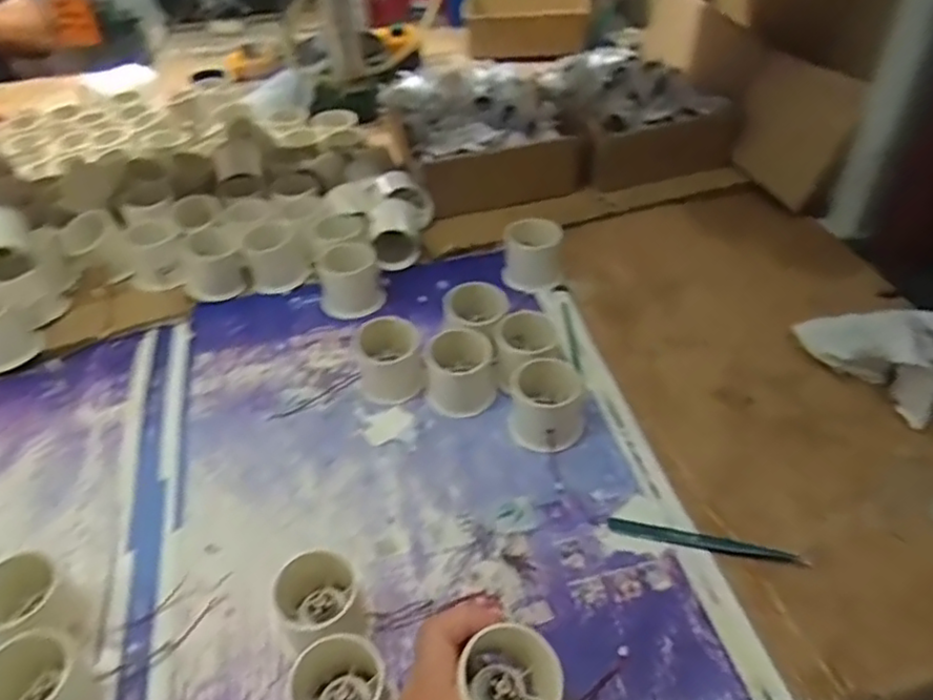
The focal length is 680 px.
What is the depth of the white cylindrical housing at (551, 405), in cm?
52.2
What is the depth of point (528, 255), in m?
0.631
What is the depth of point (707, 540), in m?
0.453
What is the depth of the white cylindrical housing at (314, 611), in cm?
42.0
